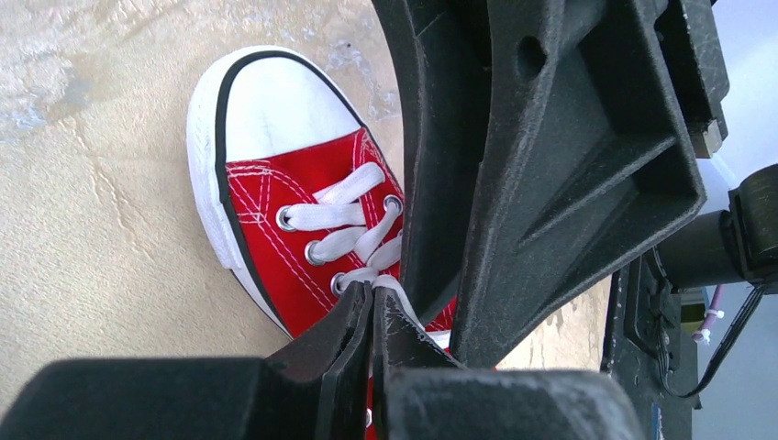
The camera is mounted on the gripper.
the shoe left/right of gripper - Left
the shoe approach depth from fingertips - 0.027 meters
